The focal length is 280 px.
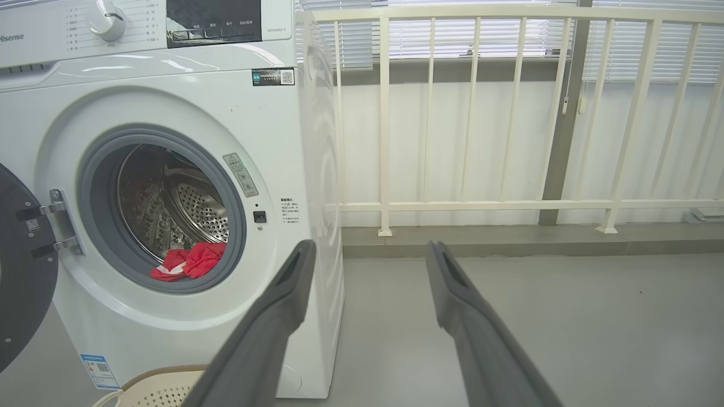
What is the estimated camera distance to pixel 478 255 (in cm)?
135.9

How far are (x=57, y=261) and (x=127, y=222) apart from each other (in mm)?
142

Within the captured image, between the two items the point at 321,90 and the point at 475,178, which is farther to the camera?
the point at 475,178

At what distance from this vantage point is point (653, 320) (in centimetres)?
84.9

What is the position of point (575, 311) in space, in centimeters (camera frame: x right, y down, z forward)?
(74.1, 29.8, 92.7)

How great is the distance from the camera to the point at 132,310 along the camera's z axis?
0.586 metres

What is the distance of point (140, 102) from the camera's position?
454mm

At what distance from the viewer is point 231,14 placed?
406mm

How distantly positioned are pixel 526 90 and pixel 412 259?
3.301 feet

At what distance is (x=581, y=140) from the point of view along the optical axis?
1.383m

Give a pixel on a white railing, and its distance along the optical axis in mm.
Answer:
(385, 141), 1329 mm

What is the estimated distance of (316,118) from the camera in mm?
531

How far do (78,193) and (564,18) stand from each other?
1777 mm

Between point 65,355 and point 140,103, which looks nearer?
point 140,103

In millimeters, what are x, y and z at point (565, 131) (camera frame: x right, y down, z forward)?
(1047, -476, 1381)

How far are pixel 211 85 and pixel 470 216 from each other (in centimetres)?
144.7

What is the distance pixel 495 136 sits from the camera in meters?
1.379

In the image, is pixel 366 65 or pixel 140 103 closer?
pixel 140 103
